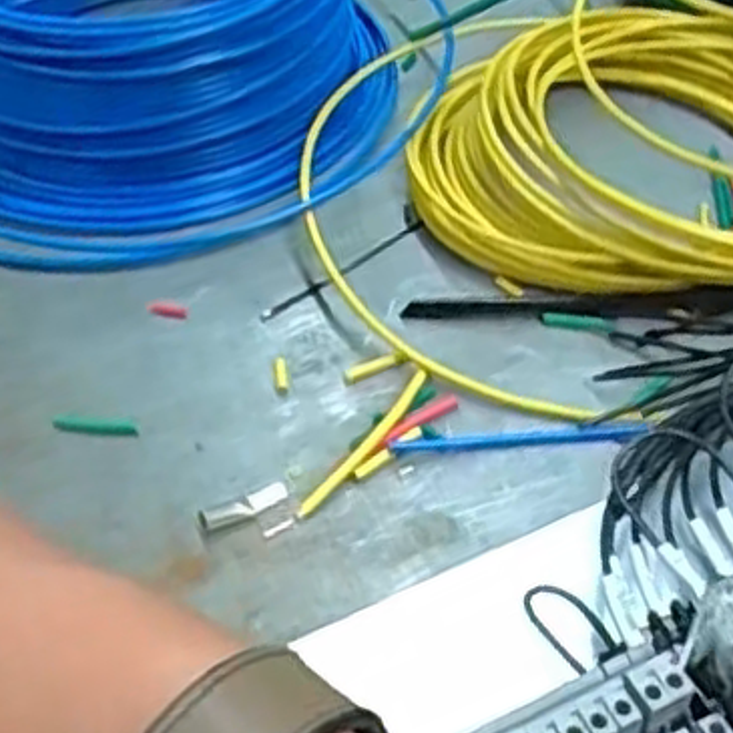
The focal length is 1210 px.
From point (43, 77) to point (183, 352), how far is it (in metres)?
0.115

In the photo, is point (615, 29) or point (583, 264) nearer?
point (583, 264)

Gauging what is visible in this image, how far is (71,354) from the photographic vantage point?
427 millimetres

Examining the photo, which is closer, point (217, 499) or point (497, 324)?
point (217, 499)

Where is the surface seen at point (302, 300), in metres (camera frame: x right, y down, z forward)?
(-0.023, -0.024, 0.443)

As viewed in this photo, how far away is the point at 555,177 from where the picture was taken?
17.20 inches

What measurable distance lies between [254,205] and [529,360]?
0.459 feet

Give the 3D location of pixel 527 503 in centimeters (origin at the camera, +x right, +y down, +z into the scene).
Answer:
(5.1, 4.3, 37.9)

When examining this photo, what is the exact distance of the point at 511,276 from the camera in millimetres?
440

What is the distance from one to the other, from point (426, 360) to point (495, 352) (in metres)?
0.025

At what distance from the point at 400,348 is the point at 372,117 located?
145 millimetres

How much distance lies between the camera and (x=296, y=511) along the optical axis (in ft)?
1.234

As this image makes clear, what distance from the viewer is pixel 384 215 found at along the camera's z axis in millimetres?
475

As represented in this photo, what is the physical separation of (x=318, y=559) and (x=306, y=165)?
0.631 feet

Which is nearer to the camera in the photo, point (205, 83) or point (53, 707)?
point (53, 707)

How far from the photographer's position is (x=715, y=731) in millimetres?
259

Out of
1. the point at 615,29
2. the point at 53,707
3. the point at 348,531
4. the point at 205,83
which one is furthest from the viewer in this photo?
the point at 615,29

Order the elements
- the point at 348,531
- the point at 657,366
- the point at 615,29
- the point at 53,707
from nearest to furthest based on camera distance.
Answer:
the point at 53,707, the point at 348,531, the point at 657,366, the point at 615,29

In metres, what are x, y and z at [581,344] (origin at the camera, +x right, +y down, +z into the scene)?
(0.076, -0.008, 0.423)

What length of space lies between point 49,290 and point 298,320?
9.5 centimetres

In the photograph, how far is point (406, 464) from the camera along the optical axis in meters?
0.388

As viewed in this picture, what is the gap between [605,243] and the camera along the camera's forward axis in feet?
1.398

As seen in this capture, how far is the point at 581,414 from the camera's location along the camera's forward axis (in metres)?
0.401
